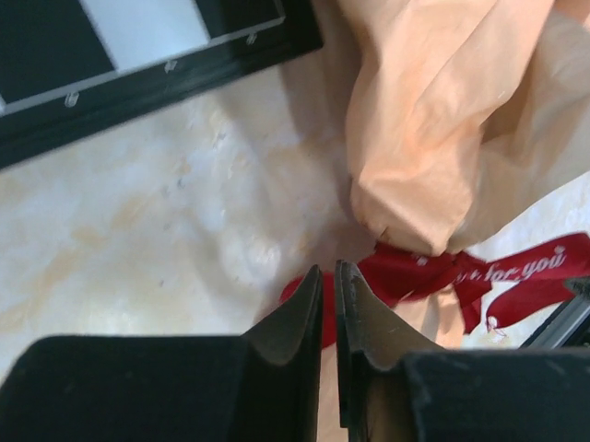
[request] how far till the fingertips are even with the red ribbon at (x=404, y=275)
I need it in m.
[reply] 0.020 meters.
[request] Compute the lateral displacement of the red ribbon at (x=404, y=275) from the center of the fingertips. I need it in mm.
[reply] Right: 33 millimeters.
